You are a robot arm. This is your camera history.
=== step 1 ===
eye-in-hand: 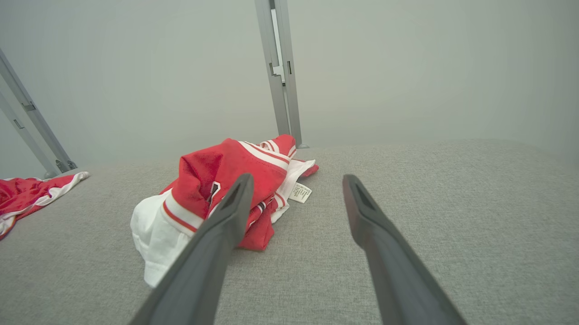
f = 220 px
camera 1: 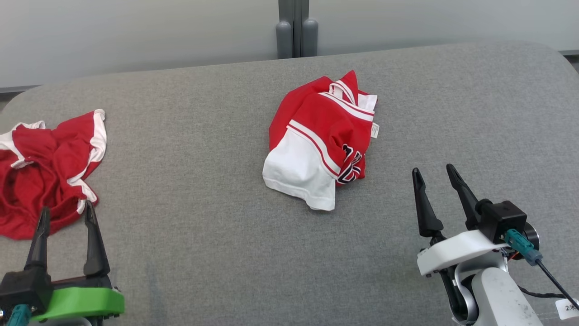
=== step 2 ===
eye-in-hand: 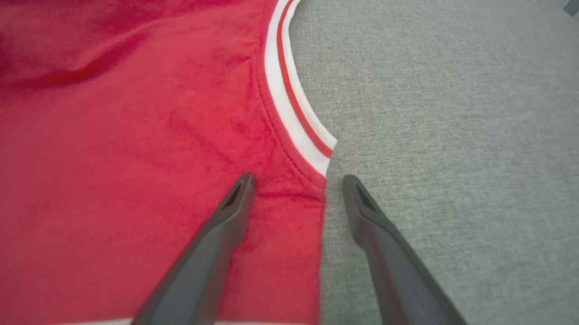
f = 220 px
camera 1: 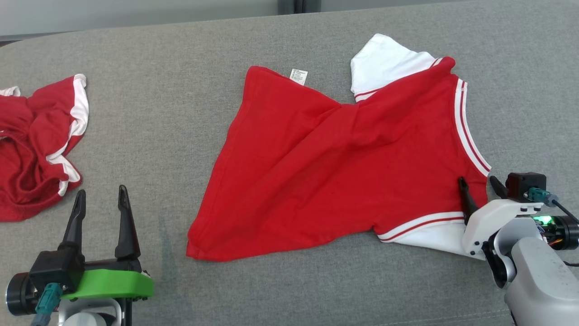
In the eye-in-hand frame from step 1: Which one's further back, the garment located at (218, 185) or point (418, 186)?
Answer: Out of the garment located at (218, 185) and point (418, 186), the one further from the camera is point (418, 186).
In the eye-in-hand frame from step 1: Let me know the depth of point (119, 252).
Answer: Point (119, 252) lies at roughly 10.0 in from the camera.
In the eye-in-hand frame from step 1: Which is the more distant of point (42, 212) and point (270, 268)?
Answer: Of point (42, 212) and point (270, 268), the more remote from the camera is point (42, 212).
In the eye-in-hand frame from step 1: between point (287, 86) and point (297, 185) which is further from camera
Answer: Comparing point (297, 185) and point (287, 86), the more distant object is point (287, 86).
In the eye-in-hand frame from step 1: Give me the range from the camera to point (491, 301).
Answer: The camera depth at point (491, 301) is 6.5 in.
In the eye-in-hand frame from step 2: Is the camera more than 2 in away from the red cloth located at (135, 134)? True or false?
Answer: True.
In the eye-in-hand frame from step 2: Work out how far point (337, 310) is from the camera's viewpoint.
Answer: In camera coordinates, point (337, 310) has a depth of 3.1 in.
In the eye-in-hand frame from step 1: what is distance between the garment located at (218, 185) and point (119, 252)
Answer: Going straight from the garment located at (218, 185) to point (119, 252) covers 6.6 in.
